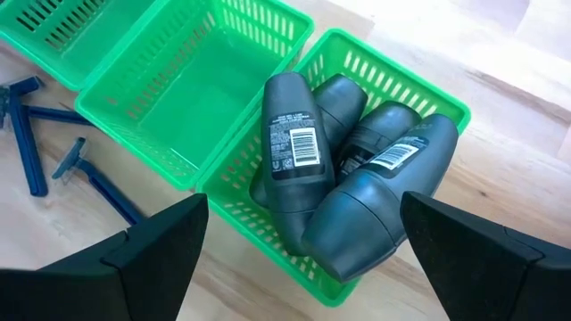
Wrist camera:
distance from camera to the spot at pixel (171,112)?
About 25.7cm.
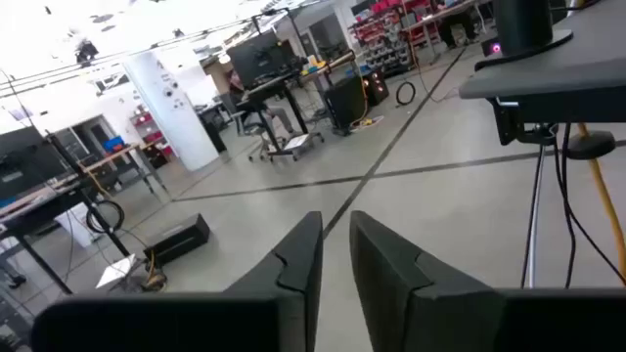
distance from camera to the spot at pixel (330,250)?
About 202.6cm.
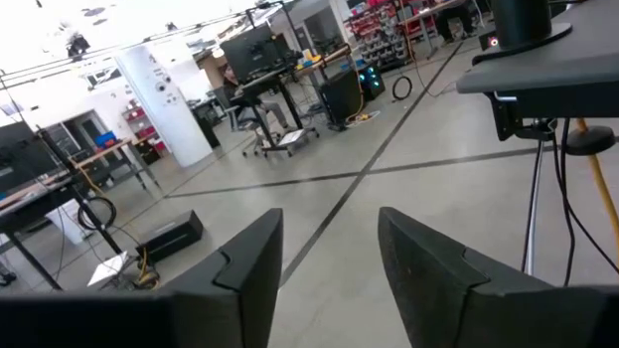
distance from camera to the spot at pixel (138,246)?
About 288.9cm.
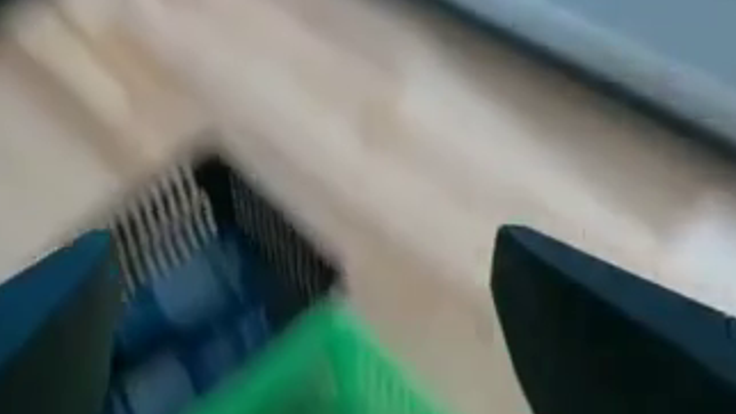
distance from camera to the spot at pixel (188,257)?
About 36.8cm.
